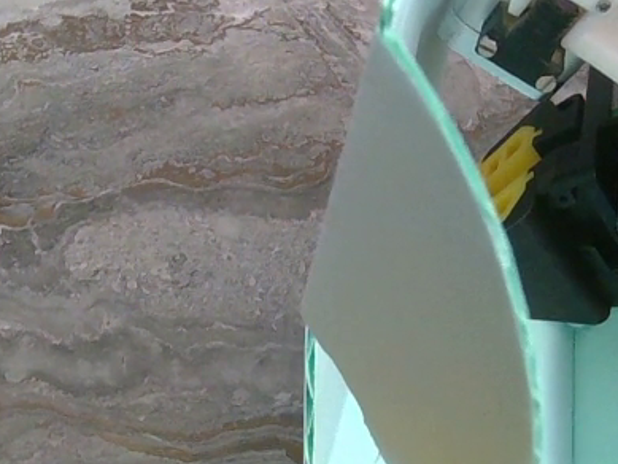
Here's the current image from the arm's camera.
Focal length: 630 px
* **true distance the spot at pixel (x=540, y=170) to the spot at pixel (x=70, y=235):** 16.9 cm
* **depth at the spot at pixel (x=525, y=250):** 20.2 cm
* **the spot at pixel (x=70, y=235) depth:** 23.4 cm
